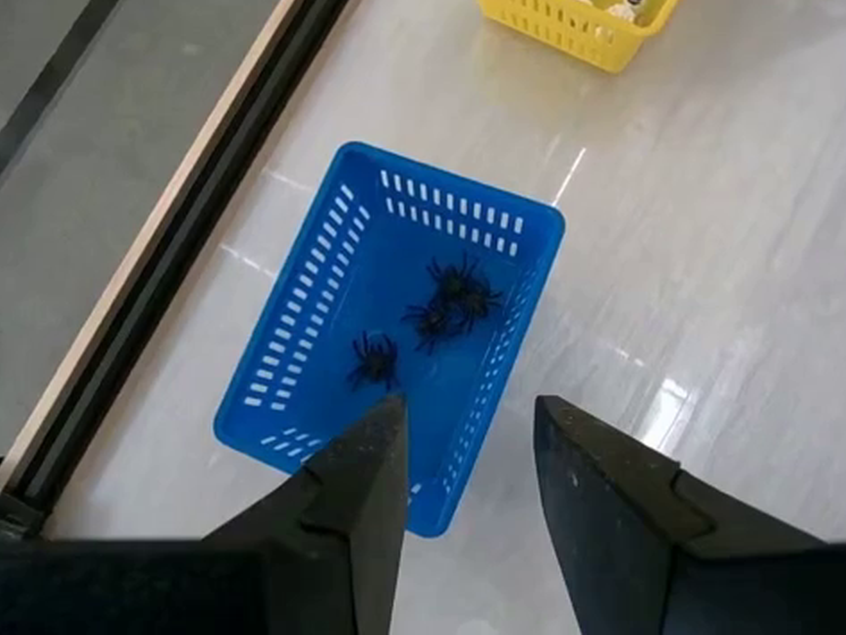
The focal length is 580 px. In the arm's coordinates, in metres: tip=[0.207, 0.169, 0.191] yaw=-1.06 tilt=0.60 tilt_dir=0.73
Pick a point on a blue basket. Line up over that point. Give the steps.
Blue basket: at (401, 215)
Where the gripper would land: (497, 444)
Offset right in the image ≈ -0.048 m
Offset up in the image ≈ 0.122 m
Image right, in the arm's axes = (cos(yaw), sin(yaw)) = (cos(-1.06), sin(-1.06)) = (0.489, -0.872)
Image up, in the arm's axes = (-sin(yaw), cos(yaw)) = (0.872, 0.489)
Move = offset right × image right + offset up × image up = -0.048 × (0.489, -0.872) + 0.122 × (0.872, 0.489) = (0.083, 0.102) m
Target = tip + move = (0.207, 0.169) + (0.083, 0.102) = (0.290, 0.271) m
Distance to move = √(0.083² + 0.102²) = 0.132 m
Lined up before moving (within 0.02 m)? 0.132 ≥ 0.02, so no
